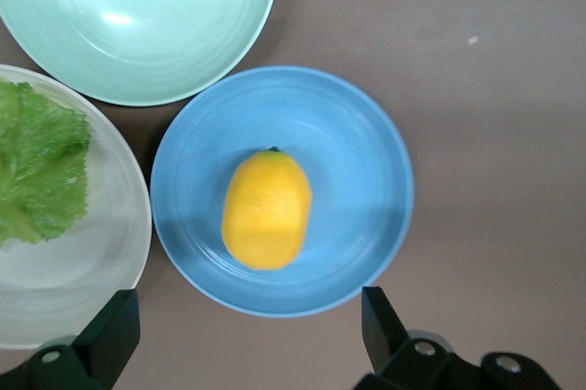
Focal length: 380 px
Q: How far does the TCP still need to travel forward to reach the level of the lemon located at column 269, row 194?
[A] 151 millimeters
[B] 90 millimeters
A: B
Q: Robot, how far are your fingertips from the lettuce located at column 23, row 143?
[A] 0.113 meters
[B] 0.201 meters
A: B
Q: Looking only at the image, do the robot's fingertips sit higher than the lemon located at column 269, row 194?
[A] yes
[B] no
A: B
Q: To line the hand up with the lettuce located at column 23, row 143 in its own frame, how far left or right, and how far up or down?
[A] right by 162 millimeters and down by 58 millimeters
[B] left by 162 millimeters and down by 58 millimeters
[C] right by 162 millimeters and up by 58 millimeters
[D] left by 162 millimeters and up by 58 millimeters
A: D
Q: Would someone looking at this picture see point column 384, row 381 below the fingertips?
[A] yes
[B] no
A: A
